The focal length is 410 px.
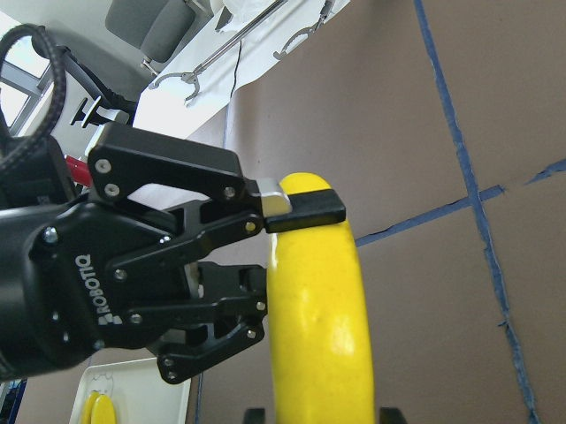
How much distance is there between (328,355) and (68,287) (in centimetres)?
11.6

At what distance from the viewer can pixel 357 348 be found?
134 mm

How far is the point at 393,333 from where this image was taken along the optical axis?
1.231 ft

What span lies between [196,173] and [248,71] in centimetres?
92.9

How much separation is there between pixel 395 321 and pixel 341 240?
0.246 meters

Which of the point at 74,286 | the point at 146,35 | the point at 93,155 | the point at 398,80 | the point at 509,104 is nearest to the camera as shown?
the point at 93,155

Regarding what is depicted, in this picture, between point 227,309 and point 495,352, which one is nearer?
point 227,309

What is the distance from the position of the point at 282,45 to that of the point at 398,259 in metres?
0.704

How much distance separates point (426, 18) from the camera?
497 mm

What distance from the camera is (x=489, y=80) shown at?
0.401 m

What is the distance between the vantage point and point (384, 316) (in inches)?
15.28

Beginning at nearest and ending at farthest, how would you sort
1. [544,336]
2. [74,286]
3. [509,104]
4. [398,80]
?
[74,286] < [544,336] < [509,104] < [398,80]

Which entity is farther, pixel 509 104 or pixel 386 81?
pixel 386 81

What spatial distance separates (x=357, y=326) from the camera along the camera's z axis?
138 mm

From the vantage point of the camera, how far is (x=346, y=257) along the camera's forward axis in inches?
6.16

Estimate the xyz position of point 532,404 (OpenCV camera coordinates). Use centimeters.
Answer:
(17.1, 13.4, 28.0)

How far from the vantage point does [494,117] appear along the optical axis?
1.256 feet

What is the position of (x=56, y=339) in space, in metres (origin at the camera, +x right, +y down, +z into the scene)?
(-0.097, 0.055, 0.174)

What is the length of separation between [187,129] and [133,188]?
1.060 metres

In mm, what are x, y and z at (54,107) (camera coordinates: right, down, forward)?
(-97, -44, 172)

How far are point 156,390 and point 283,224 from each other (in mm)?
554

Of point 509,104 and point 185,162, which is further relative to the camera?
point 509,104

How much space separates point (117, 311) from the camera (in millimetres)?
187
